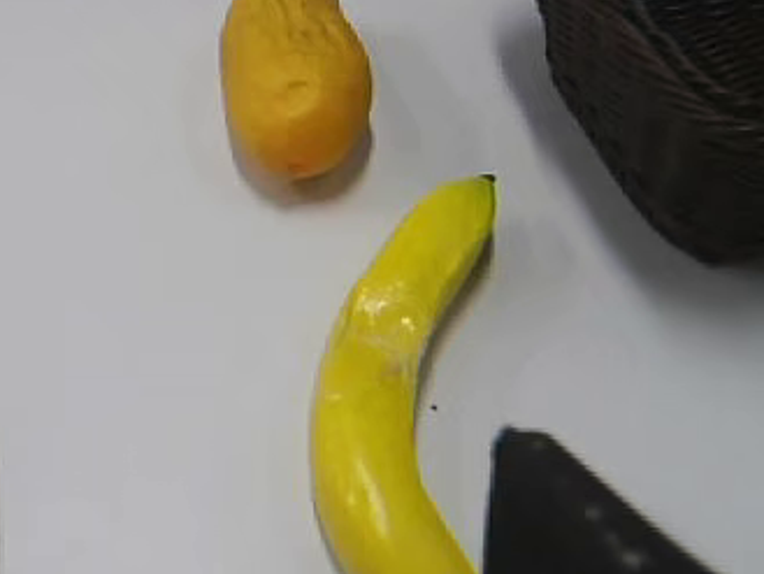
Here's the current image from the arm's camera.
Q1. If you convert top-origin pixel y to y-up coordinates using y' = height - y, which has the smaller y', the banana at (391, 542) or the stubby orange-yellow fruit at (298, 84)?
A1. The banana.

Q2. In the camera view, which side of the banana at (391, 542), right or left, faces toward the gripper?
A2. Left.

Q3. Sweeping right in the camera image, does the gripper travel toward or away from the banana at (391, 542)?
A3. Toward.

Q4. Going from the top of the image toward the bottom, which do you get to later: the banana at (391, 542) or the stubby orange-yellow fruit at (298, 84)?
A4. The banana.

